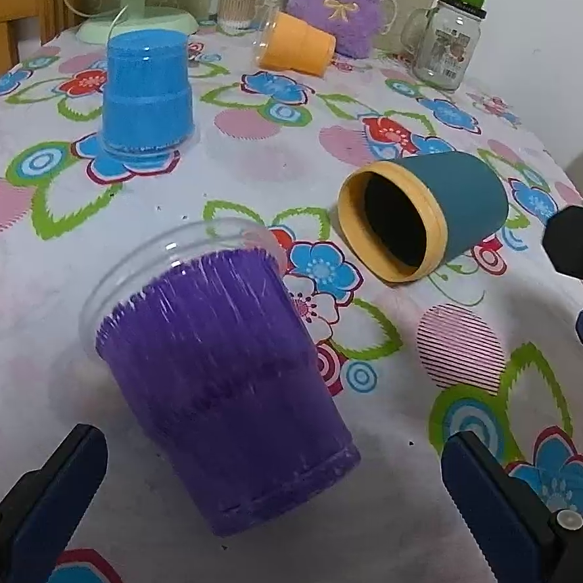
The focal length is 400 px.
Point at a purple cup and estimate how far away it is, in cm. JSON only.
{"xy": [229, 386], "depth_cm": 10.7}
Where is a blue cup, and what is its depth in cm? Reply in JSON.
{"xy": [146, 97], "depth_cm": 22.0}
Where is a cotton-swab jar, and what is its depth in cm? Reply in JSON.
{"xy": [238, 8], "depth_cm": 47.5}
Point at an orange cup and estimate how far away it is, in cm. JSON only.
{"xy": [298, 45], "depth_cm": 35.8}
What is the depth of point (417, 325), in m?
0.204
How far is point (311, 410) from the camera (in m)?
0.112
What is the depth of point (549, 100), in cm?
57.3
